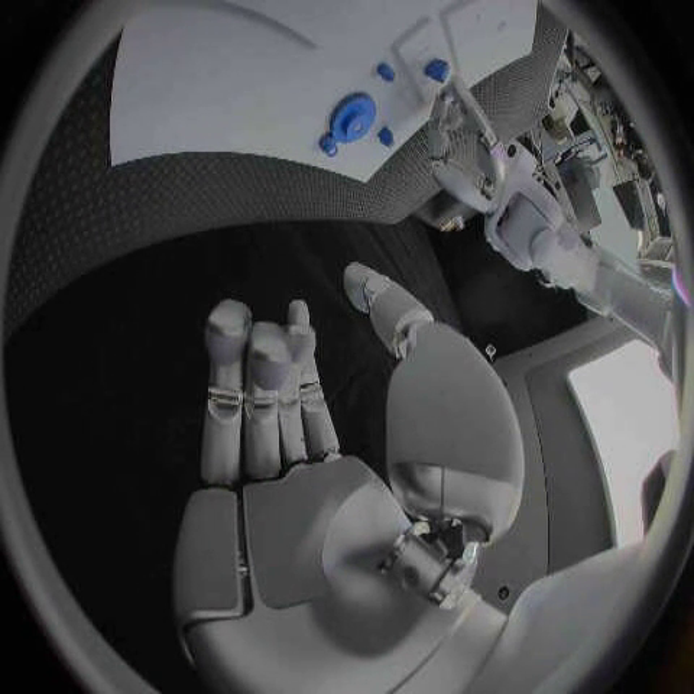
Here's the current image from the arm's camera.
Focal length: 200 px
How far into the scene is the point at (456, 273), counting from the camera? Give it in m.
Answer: 2.57 m
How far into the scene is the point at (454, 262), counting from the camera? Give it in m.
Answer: 2.51 m
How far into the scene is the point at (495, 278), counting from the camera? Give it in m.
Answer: 2.25 m
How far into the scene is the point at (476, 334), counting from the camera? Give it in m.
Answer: 2.71 m
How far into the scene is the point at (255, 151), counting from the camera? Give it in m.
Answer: 0.16 m
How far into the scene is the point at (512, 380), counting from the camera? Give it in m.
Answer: 2.28 m
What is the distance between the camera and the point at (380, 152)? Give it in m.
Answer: 0.27 m
